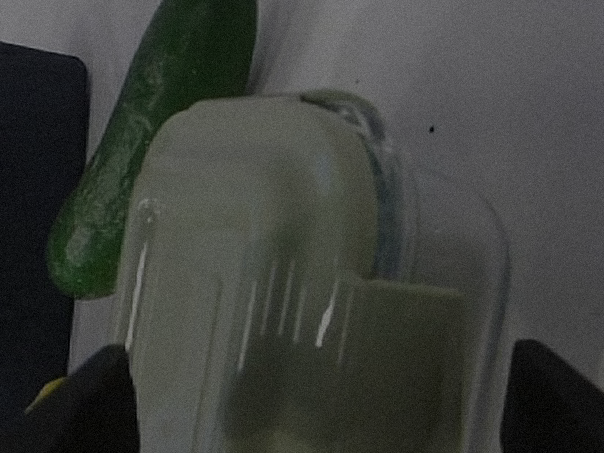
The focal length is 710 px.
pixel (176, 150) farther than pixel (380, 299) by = 5.4 centimetres
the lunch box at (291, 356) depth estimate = 12.2 centimetres
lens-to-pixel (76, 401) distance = 9.6 centimetres
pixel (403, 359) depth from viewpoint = 12.2 centimetres
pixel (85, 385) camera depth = 10.0 centimetres
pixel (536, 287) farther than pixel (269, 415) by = 3.0 centimetres
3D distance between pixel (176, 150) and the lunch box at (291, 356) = 7.1 centimetres
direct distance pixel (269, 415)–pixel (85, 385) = 3.6 centimetres
